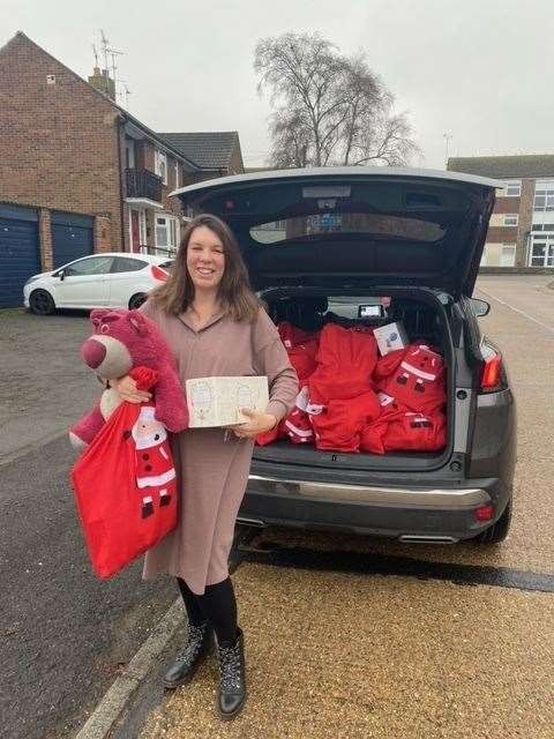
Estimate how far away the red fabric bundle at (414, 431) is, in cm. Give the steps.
Edge pixels: (384, 434), (446, 435)
Real size: about 30.1 cm
Apparent size = sqrt((446 - 384)^2 + (435 - 434)^2) = 62 px
Focal length: about 590 px
Distance = focal length * real size / apparent size = 590 * 30.1 / 62 = 286.4 cm
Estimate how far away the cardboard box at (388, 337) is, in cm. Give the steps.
Edge pixels: (376, 343), (405, 333)
Real size: about 17.6 cm
Apparent size = sqrt((405 - 376)^2 + (343 - 333)^2) = 31 px
Distance = focal length * real size / apparent size = 590 * 17.6 / 31 = 335.0 cm
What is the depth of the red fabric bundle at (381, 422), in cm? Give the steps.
Edge pixels: (390, 396), (371, 453)
Real size: about 29.8 cm
Apparent size = sqrt((390 - 371)^2 + (453 - 396)^2) = 60 px
Distance = focal length * real size / apparent size = 590 * 29.8 / 60 = 293.0 cm
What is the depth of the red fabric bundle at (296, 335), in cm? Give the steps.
Edge pixels: (279, 335), (314, 336)
Real size: about 21.8 cm
Apparent size = sqrt((314 - 279)^2 + (336 - 335)^2) = 35 px
Distance = focal length * real size / apparent size = 590 * 21.8 / 35 = 367.5 cm
